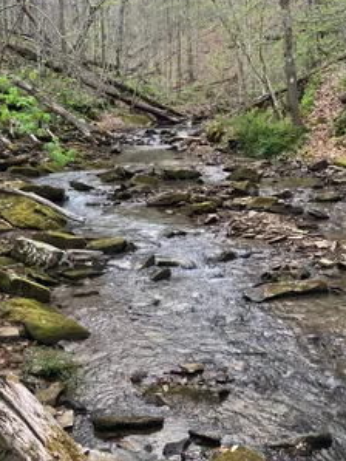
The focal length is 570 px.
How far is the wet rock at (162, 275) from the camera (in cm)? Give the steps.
Opposite edges: (151, 275), (171, 275)
Real size ≈ 28.4 cm
Size in pixels = 171 - 151 = 20 px
Distance from the camera = focal length × real size / size in pixels = 570 × 28.4 / 20 = 809.4 cm
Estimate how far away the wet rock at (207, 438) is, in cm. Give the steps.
Opposite edges: (189, 436), (221, 442)
Real size ≈ 25.2 cm
Size in pixels = √((221 - 189)² + (442 - 436)²) = 33 px
Distance from the camera = focal length × real size / size in pixels = 570 × 25.2 / 33 = 435.3 cm
